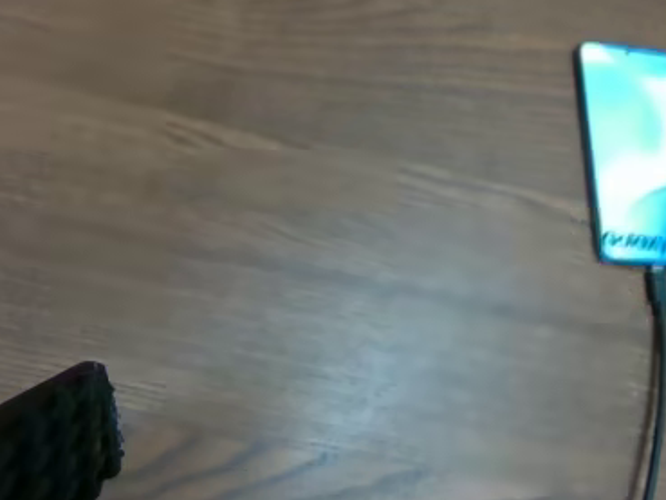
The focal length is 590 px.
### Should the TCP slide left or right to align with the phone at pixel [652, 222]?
Right.

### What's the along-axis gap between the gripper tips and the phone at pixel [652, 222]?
About 24.2 cm.

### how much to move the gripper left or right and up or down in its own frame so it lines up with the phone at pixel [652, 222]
Right by 15.5 cm, then down by 10.5 cm.

